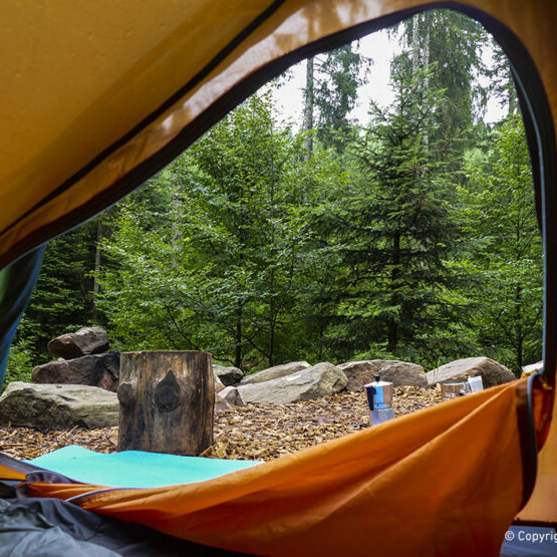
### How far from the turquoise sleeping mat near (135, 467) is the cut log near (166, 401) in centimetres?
34.2 cm.

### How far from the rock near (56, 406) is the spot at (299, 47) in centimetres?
214.5 cm.

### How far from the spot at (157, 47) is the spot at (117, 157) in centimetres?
22.3 cm.

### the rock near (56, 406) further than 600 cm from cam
No.

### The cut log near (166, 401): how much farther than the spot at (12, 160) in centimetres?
107.0 cm.

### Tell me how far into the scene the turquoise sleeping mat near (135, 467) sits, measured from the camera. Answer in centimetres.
183.9 cm.

